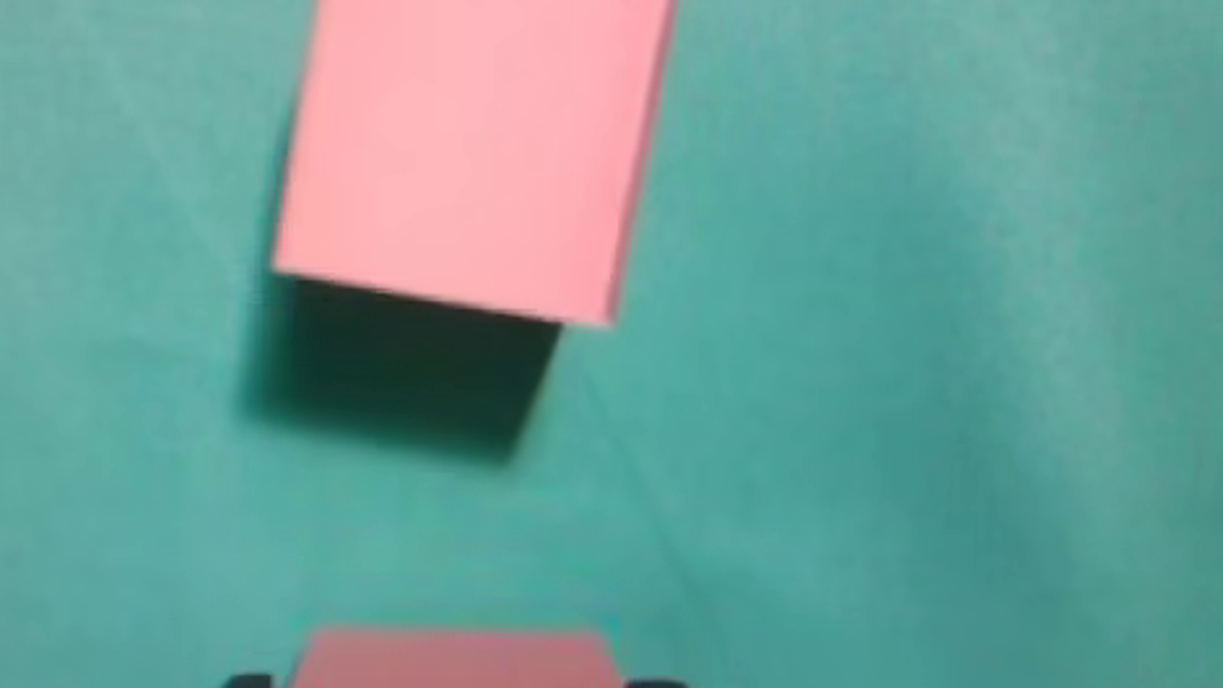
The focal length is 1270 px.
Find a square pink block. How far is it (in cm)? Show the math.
Position in the image: (481, 71)
Edges: (306, 89), (645, 152)
Apparent size = sqrt((645 - 306)**2 + (152 - 89)**2) = 345 px
Real size ~ 2.9 cm
Distance = focal length * real size / apparent size = 1270 * 2.9 / 345 = 10.7 cm
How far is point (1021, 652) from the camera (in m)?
0.147
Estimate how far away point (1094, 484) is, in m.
0.145
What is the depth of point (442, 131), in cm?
10.8
